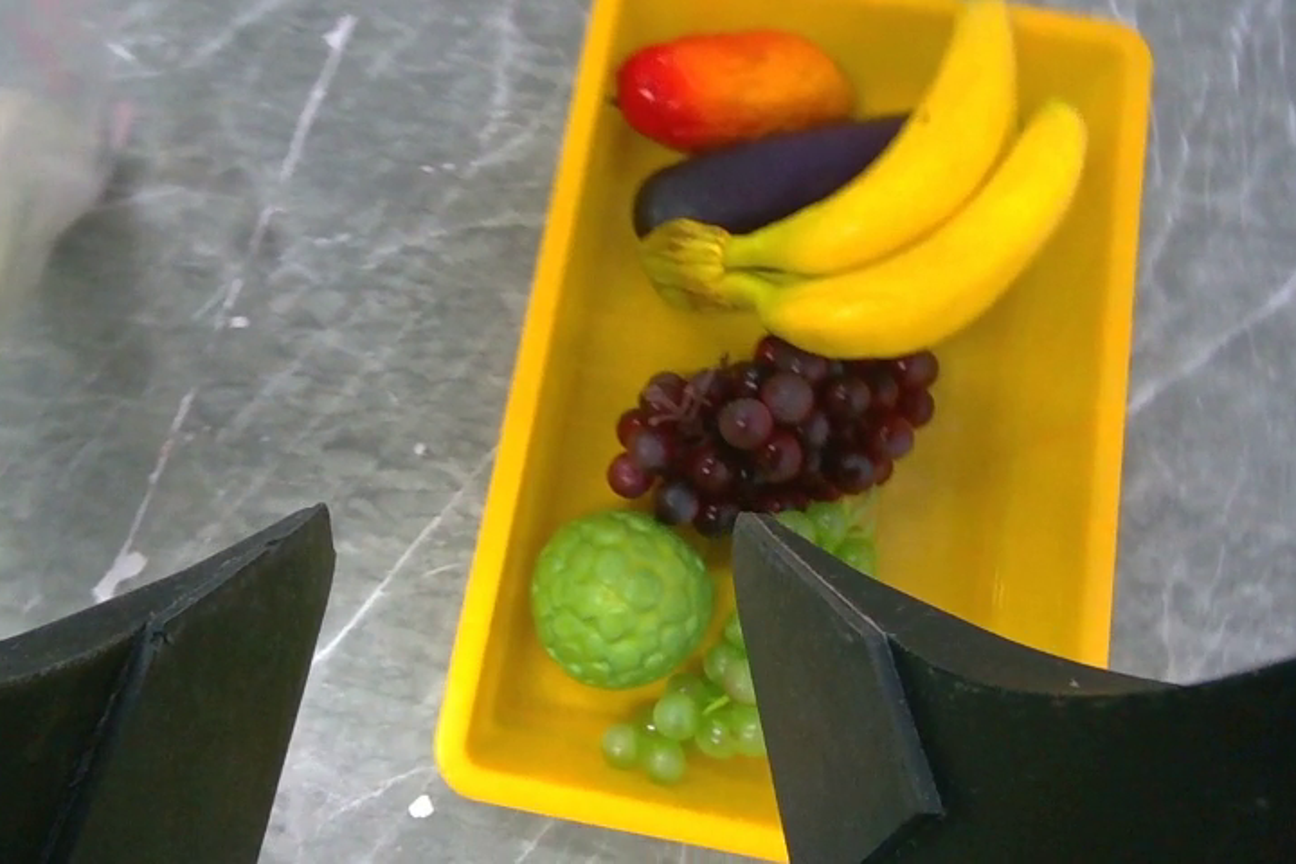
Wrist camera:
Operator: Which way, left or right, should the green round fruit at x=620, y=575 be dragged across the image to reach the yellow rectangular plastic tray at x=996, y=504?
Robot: Right
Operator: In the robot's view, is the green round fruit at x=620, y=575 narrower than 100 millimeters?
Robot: Yes
